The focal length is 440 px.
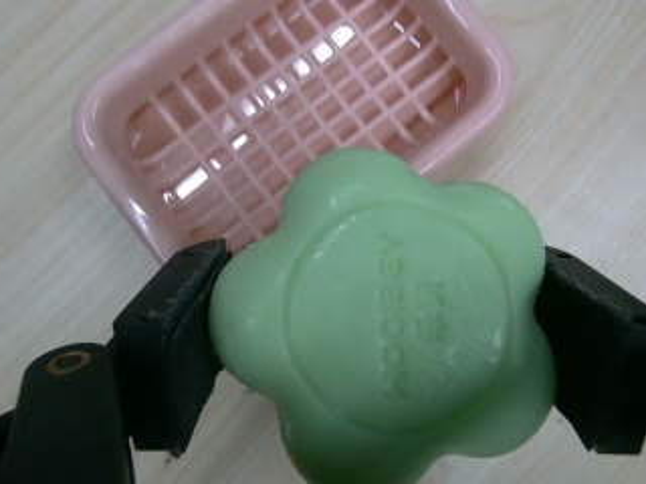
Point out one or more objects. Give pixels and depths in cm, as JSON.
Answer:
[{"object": "dish", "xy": [297, 111], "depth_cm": 15.8}, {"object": "green soap", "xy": [386, 323], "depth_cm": 7.2}]

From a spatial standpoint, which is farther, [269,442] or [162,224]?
[269,442]

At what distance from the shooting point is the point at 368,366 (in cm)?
7.3

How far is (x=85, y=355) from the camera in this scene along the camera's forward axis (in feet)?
0.218

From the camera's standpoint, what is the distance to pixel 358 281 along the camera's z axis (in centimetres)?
7.3

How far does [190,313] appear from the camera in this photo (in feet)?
0.242

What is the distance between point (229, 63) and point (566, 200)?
133mm

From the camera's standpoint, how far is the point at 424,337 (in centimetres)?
7.2

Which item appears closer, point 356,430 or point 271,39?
point 356,430

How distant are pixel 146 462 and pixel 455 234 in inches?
5.46

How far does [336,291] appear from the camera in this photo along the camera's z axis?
7.3 centimetres

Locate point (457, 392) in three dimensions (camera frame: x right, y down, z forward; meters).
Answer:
(0.022, 0.025, 0.073)

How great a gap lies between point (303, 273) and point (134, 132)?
4.08 inches

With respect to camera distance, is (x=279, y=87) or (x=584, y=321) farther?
(x=279, y=87)

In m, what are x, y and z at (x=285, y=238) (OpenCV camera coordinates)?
(-0.006, -0.001, 0.076)

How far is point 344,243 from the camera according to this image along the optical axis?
0.240ft

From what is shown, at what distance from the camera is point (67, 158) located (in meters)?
0.162

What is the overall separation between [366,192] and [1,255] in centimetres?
15.1
